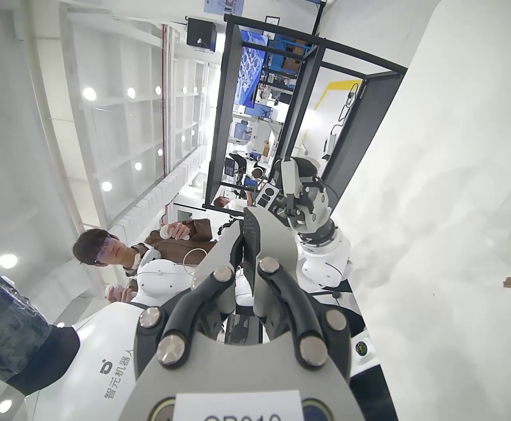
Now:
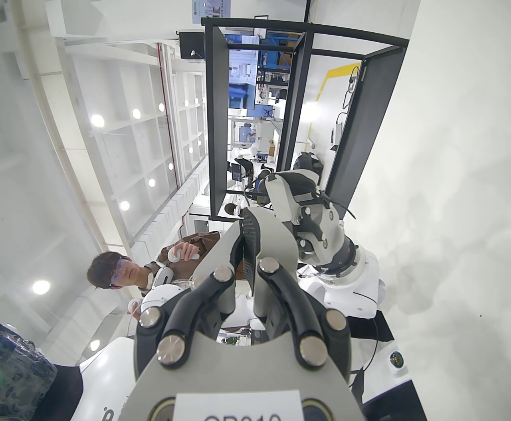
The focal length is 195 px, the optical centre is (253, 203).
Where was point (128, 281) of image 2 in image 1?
[114, 259]
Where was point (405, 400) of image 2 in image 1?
[370, 386]
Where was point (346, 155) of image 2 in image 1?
[337, 163]
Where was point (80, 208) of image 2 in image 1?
[59, 182]
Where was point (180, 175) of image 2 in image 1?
[169, 162]
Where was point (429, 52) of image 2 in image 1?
[423, 84]
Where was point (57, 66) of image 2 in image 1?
[56, 32]
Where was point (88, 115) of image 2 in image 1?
[80, 87]
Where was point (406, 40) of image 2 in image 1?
[405, 68]
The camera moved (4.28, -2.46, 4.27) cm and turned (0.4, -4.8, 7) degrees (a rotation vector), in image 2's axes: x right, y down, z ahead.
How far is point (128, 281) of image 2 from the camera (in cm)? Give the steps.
Same point in image 1: (114, 259)
Lens distortion: too large to triangulate
Depth ≈ 90.5 cm
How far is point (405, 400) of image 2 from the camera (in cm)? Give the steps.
Same point in image 1: (370, 386)
Lens distortion: too large to triangulate
Depth ≈ 46.3 cm
